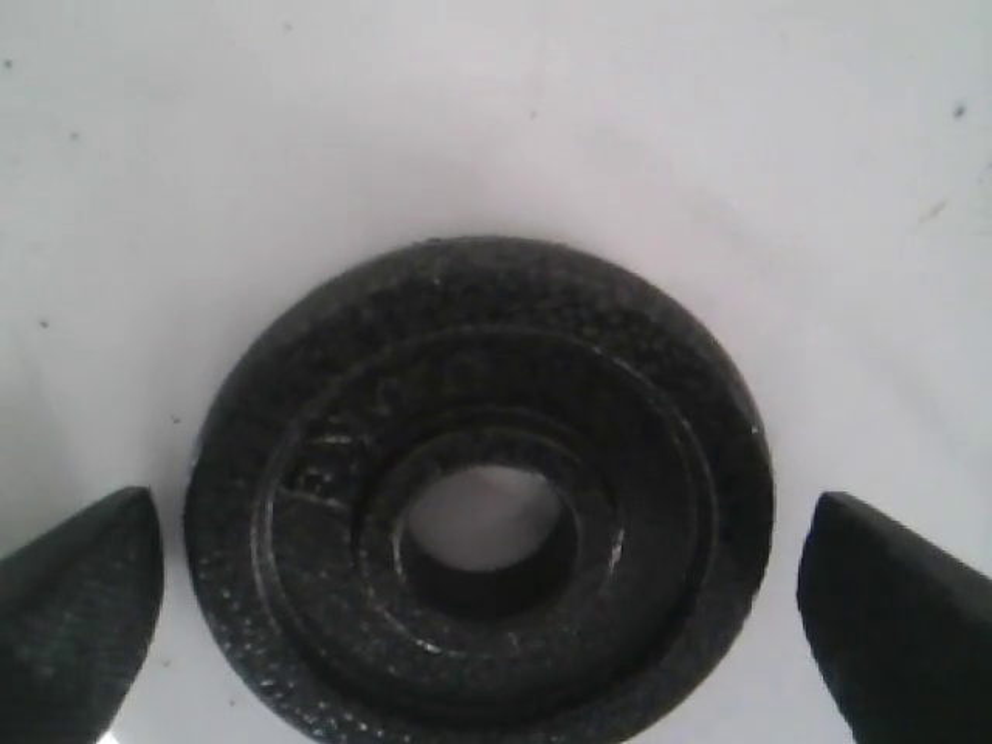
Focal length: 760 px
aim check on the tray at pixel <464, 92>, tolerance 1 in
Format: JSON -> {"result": false}
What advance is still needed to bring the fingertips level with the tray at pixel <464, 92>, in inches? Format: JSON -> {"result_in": 0.8}
